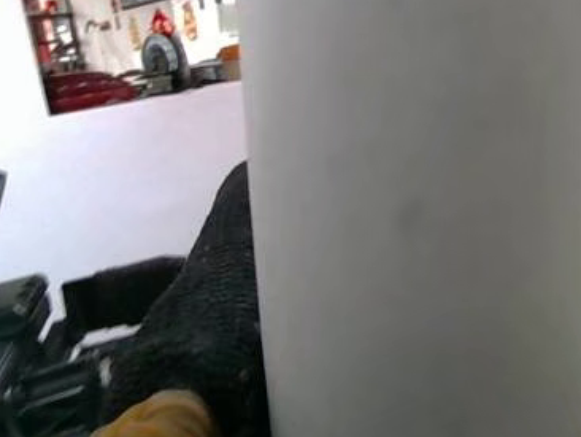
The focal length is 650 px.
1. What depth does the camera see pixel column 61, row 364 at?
Depth: 27.3 centimetres.
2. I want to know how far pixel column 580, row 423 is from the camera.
The camera is 5.7 centimetres from pixel column 580, row 423.
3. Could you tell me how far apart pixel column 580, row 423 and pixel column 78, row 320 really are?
About 28.3 centimetres.
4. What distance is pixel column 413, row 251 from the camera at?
About 5.6 centimetres from the camera.
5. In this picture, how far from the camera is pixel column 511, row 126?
I'd estimate 5.3 centimetres.
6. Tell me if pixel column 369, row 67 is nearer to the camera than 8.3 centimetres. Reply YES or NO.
YES
